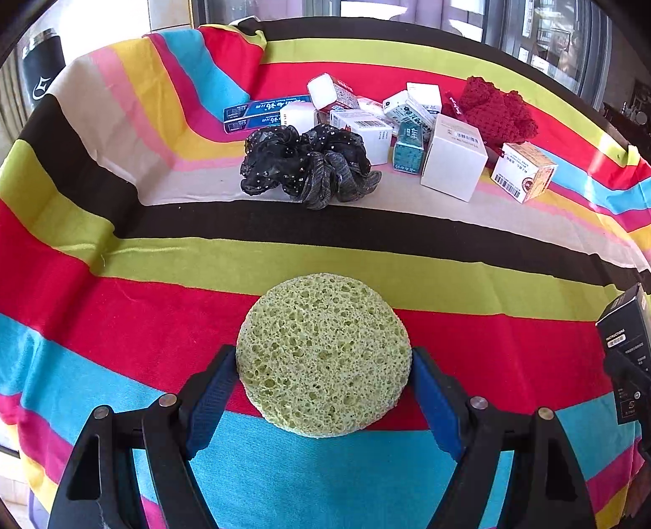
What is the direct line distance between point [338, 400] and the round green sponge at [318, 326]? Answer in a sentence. Going straight from point [338, 400] to the round green sponge at [318, 326] covers 30 mm.
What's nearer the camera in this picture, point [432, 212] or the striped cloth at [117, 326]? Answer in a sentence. Of point [432, 212] and the striped cloth at [117, 326], the lower depth value goes to the striped cloth at [117, 326].
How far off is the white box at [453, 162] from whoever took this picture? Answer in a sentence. The distance from the camera to the white box at [453, 162] comes out to 191 mm.
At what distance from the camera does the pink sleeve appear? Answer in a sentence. I'd need a view that shows the pink sleeve, and this one doesn't.
